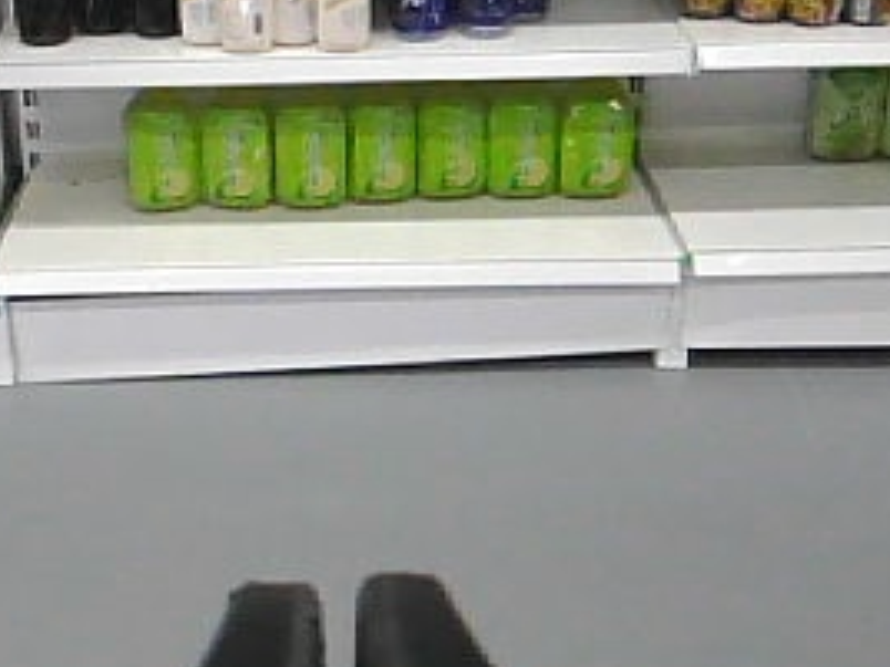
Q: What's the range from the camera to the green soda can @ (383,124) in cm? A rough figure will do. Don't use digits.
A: two hundred nineteen centimetres
